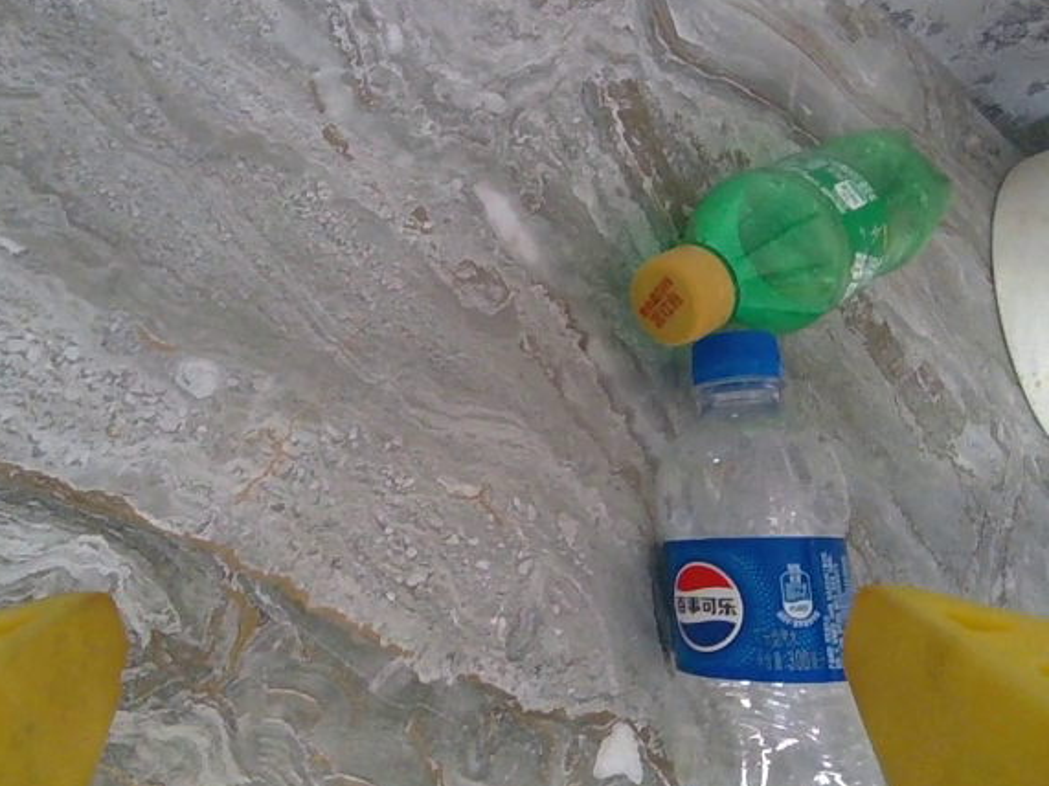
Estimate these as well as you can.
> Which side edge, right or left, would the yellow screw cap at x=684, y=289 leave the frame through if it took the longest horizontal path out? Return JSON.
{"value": "left"}
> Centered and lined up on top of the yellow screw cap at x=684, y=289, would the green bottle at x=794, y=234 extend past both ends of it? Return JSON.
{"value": "yes"}
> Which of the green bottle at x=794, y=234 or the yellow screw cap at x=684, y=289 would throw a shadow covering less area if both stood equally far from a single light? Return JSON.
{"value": "the yellow screw cap"}
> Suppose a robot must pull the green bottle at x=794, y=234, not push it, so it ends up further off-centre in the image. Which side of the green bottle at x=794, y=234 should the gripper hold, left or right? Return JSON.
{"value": "right"}
